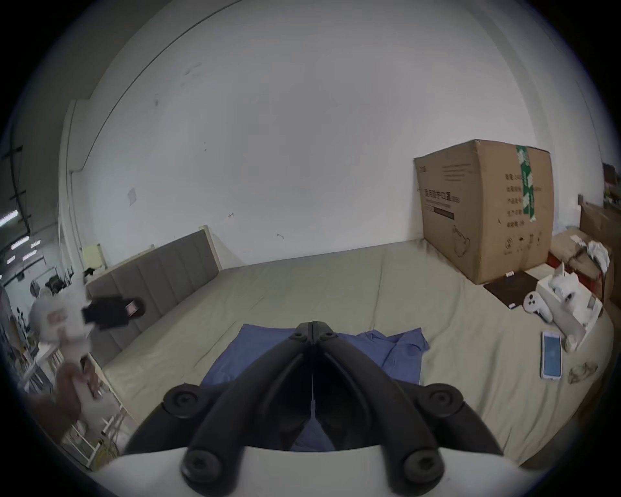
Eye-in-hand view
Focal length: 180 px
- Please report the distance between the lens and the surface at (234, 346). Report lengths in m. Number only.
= 0.50
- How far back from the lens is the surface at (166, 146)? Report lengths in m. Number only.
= 1.12
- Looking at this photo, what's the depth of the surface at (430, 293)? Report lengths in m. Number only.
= 0.53
